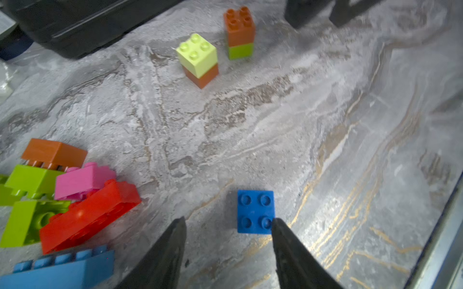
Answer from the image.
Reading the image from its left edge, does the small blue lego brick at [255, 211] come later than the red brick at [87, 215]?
yes
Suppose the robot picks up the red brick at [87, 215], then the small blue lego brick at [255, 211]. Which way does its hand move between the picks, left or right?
right
